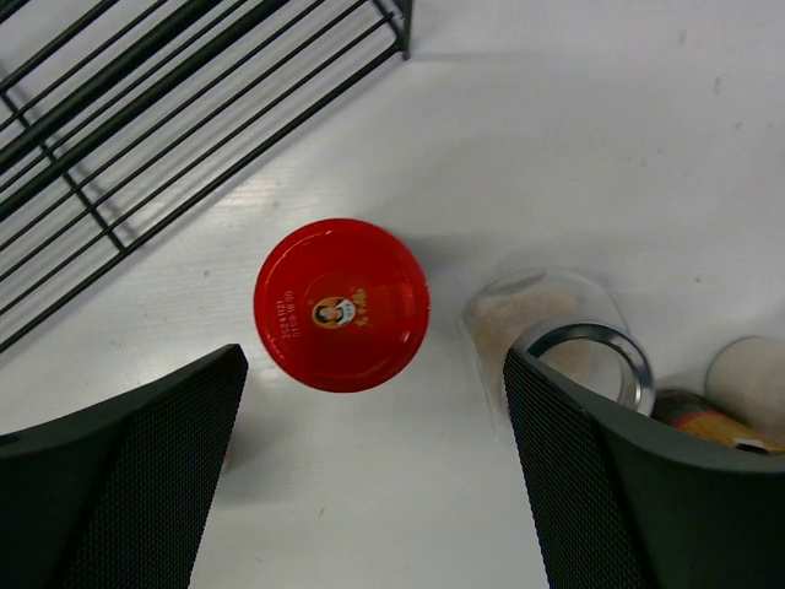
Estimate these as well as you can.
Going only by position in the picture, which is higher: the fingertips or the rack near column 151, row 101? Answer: The rack near column 151, row 101
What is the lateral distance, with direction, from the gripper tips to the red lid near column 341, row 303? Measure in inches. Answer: 0.5 in left
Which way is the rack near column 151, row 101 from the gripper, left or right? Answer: Left
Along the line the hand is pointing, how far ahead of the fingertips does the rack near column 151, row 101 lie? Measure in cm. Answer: 19.1 cm
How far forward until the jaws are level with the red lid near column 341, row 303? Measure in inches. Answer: 1.1 in
